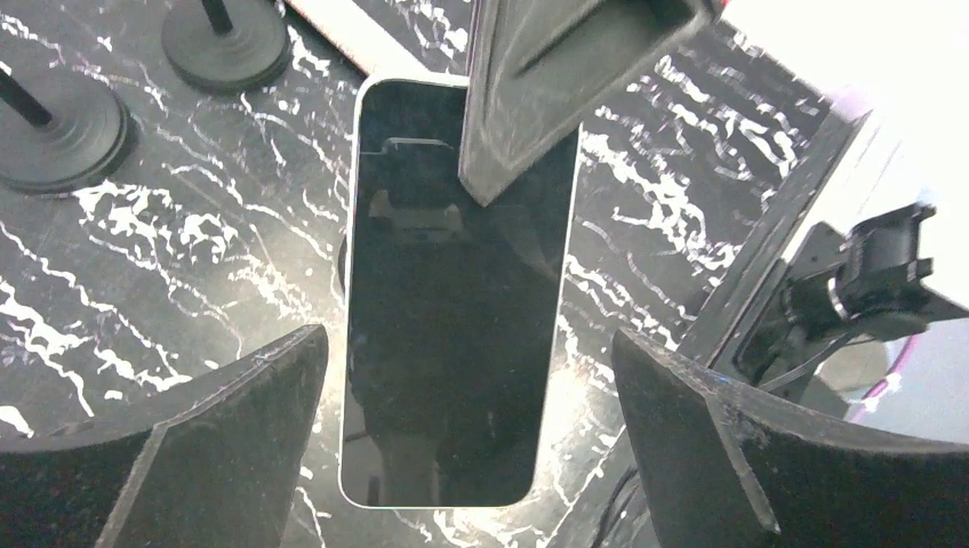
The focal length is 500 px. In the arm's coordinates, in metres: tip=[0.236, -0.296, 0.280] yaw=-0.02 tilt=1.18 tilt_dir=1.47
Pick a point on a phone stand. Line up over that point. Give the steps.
Phone stand: at (65, 120)
Going straight down, the gripper lands at: (459, 345)
Gap right in the image ≈ -0.287 m
Gap up in the image ≈ 0.207 m
Image right, in the arm's axes = (cos(yaw), sin(yaw)) = (cos(-0.02), sin(-0.02)) = (1.000, -0.020)
Image up, in the arm's axes = (-sin(yaw), cos(yaw)) = (0.020, 1.000)
Move = gap right × image right + gap up × image up = -0.287 × (1.000, -0.020) + 0.207 × (0.020, 1.000) = (-0.283, 0.213) m
Goal = tip + move = (0.236, -0.296) + (-0.283, 0.213) = (-0.047, -0.083) m
Length of the move = √((-0.283)² + 0.213²) = 0.354 m
Lined up already (within 0.02 m)? 0.354 ≥ 0.02, so no
